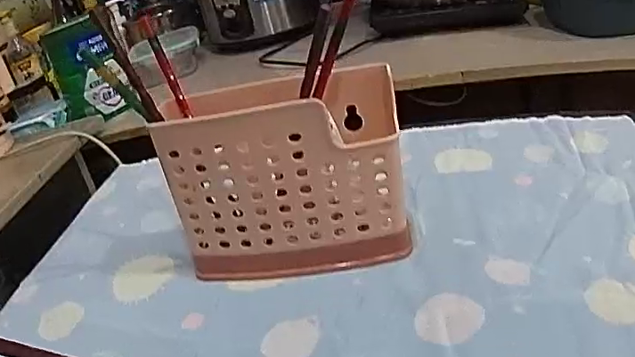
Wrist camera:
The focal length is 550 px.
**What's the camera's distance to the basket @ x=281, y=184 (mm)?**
Roughly 409 mm.

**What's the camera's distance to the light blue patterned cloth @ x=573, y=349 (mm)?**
Roughly 310 mm.

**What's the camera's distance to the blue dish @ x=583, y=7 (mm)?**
Roughly 694 mm.

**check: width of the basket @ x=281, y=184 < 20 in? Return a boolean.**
True

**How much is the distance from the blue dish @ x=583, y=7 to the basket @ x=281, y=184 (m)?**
I'd say 0.632 m.

